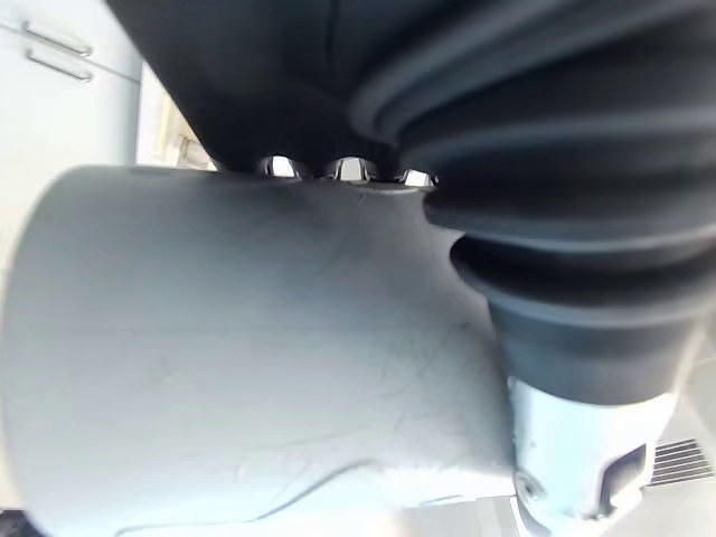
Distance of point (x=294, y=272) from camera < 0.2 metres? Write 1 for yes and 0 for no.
1
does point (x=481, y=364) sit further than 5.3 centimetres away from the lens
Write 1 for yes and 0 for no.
1
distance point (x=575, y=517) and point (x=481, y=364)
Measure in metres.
A string stretched from point (x=575, y=517) to point (x=481, y=364) would measure 0.039 metres.
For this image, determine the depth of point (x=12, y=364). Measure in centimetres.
Point (x=12, y=364) is at a depth of 6.6 centimetres.
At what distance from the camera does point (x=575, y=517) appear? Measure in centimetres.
In this image, the depth of point (x=575, y=517) is roughly 7.7 centimetres.
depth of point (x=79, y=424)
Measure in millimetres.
The camera is separated from point (x=79, y=424) by 66 millimetres.
